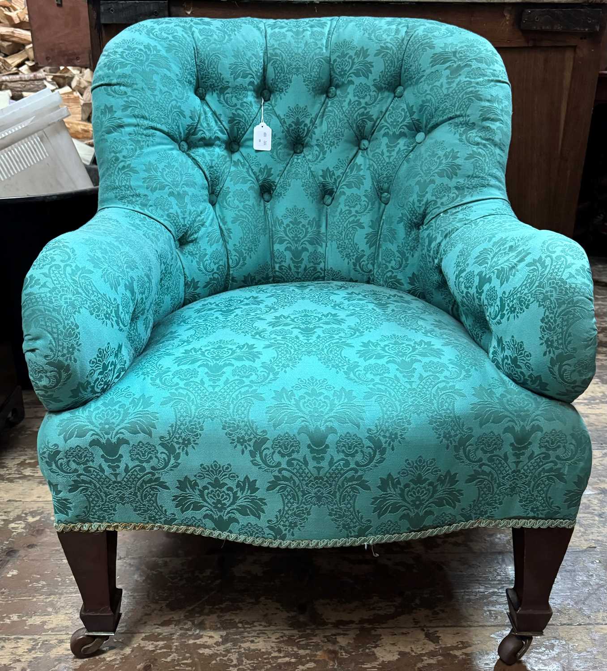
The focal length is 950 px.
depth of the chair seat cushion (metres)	1.0
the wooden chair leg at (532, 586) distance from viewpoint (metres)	1.1
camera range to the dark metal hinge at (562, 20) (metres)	1.9
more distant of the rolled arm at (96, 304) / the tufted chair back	tufted chair back
